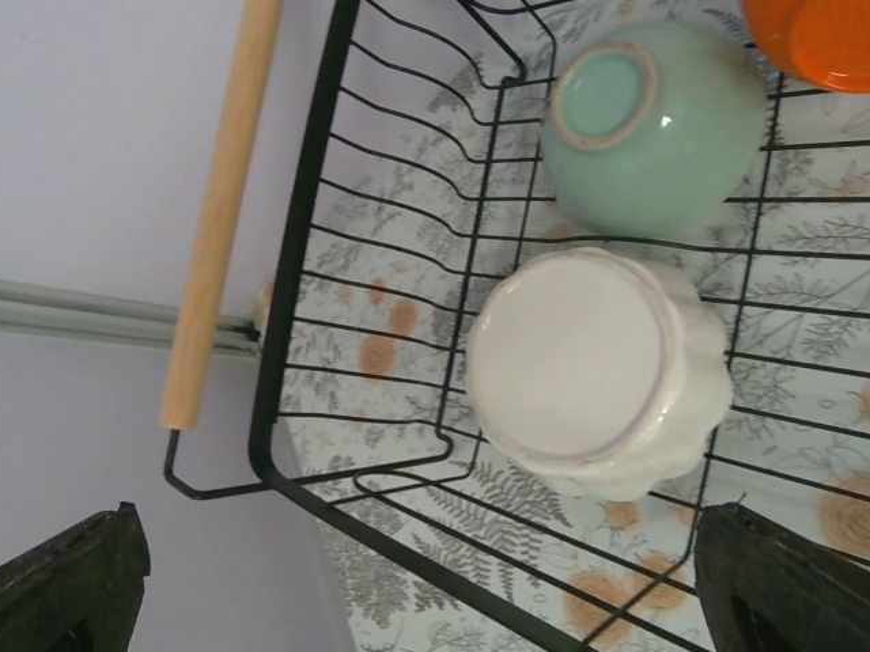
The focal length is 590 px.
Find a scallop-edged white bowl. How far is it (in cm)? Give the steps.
Pixel: (597, 372)
Opposite edges: (467, 344), (729, 405)
Size in pixels = sqrt((729 - 467)^2 + (405 - 344)^2) = 269 px
Real size ≈ 13.5 cm
Distance from the camera = focal length * real size / size in pixels = 590 * 13.5 / 269 = 29.6 cm
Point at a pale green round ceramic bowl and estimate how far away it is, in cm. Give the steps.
Pixel: (654, 125)
Opposite edges: (548, 109), (756, 150)
Size in pixels = sqrt((756 - 548)^2 + (150 - 109)^2) = 212 px
Real size ≈ 10.5 cm
Distance from the camera = focal length * real size / size in pixels = 590 * 10.5 / 212 = 29.2 cm
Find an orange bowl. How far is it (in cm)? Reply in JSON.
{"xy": [858, 46], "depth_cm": 22.2}
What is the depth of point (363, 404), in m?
0.481
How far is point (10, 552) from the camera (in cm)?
37.6
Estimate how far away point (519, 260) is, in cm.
40.3
